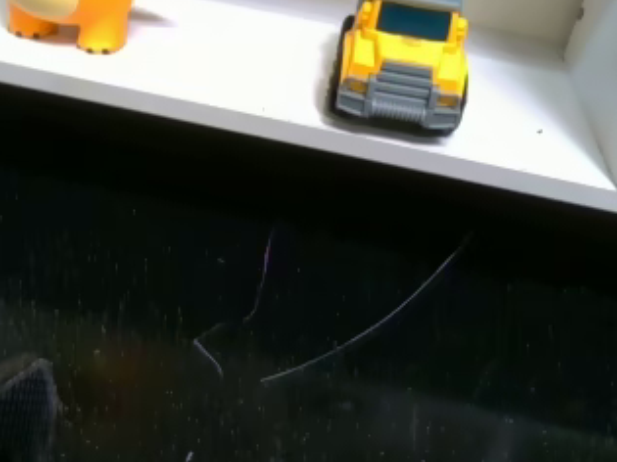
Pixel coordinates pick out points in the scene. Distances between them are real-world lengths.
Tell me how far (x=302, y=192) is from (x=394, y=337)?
5.08 inches

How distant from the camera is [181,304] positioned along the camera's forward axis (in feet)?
1.041

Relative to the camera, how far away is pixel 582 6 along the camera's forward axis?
39.3 centimetres

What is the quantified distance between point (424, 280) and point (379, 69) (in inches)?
5.26

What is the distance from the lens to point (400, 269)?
36.1cm

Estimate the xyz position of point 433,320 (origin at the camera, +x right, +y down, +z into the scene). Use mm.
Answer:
(65, 46, 331)

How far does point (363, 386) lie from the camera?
0.290m

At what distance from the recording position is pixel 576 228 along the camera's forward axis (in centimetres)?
41.6

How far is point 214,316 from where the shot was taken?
314mm

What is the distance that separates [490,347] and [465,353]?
1.5 centimetres

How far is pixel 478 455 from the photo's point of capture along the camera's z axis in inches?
10.56

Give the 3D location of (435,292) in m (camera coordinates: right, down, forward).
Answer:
(0.070, 0.034, 0.348)

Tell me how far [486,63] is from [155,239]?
225mm

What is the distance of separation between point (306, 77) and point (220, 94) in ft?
0.175

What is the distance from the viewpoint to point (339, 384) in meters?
0.289

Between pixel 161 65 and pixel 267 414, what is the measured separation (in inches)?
7.05

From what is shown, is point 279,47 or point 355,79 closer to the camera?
point 355,79

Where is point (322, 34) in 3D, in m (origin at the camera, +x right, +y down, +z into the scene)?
(0.009, -0.121, 0.385)

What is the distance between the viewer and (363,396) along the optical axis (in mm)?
286

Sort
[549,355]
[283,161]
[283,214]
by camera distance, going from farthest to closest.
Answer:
[283,161]
[283,214]
[549,355]

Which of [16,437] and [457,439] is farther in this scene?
[457,439]

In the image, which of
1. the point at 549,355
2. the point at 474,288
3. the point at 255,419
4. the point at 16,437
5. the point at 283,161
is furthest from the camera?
the point at 283,161

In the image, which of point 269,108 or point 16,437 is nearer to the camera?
point 16,437
